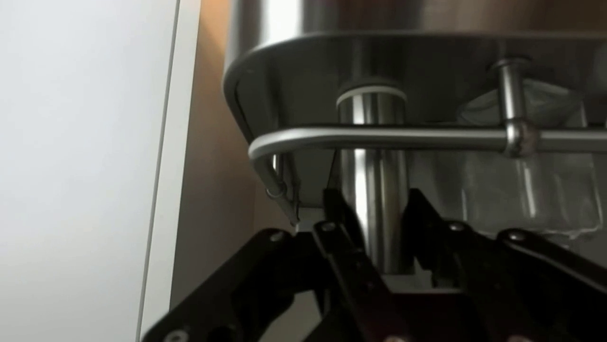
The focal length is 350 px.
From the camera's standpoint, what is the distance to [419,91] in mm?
159

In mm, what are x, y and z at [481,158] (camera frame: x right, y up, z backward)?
(77, 6, -152)

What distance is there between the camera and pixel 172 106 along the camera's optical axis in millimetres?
278

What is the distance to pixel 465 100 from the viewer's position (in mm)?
166

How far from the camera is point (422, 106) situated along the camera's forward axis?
0.174m

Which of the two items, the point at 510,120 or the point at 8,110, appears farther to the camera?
the point at 8,110

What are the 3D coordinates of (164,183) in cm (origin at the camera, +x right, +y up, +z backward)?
(-10.7, -0.8, -26.4)

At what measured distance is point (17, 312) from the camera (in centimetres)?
24.3

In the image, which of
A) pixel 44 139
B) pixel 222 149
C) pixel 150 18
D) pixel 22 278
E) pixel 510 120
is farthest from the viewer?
pixel 222 149

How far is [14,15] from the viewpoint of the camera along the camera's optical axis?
30.0cm

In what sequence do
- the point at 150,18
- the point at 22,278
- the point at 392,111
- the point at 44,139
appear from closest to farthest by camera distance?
the point at 392,111, the point at 22,278, the point at 44,139, the point at 150,18

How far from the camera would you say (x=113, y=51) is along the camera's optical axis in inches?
11.46

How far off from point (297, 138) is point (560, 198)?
107mm

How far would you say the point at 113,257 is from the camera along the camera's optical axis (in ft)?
0.827

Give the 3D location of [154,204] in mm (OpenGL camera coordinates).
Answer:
(-114, -24, -263)

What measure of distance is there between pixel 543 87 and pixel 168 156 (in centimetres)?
24.0

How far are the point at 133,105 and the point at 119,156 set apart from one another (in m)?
0.043

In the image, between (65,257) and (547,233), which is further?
(65,257)

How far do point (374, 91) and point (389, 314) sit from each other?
0.104 metres

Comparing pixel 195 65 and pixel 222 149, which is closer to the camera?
pixel 195 65

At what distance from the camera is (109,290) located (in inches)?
9.72

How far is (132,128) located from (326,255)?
8.96 inches

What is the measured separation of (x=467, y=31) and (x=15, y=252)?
12.41 inches
